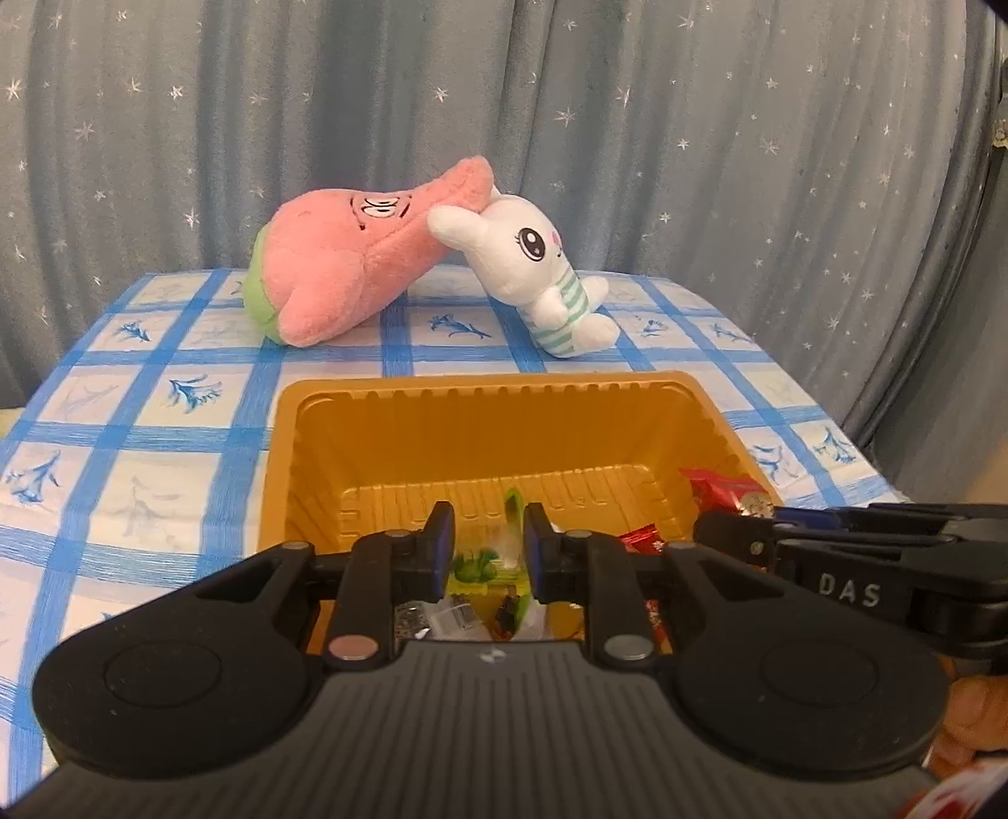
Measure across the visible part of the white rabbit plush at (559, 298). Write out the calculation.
Actual span: about 15.6 cm
Opposite edges: (477, 213), (606, 348)
Span in the image = sqrt((606 - 477)^2 + (348 - 213)^2) = 187 px
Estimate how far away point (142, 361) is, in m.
0.346
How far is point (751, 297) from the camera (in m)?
0.756
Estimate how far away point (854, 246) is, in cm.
75.7
